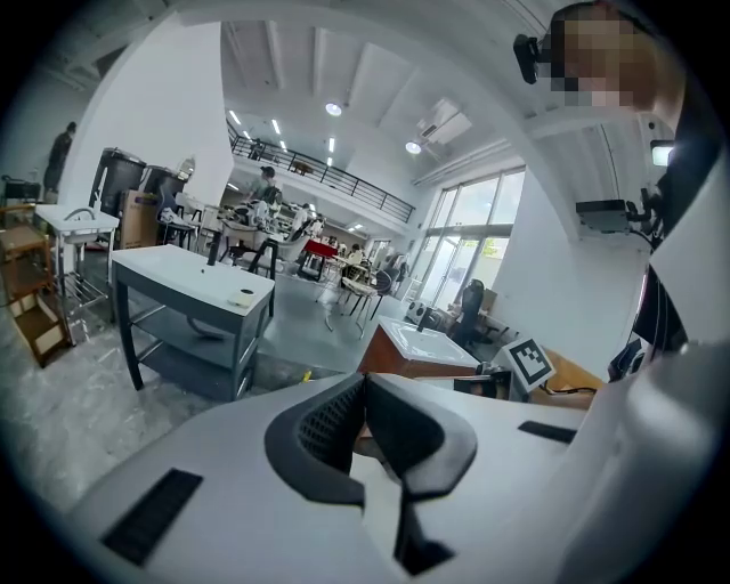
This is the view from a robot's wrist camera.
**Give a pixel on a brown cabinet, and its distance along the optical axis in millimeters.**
(402, 364), 792 millimetres

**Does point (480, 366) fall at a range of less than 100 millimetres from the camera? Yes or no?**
no

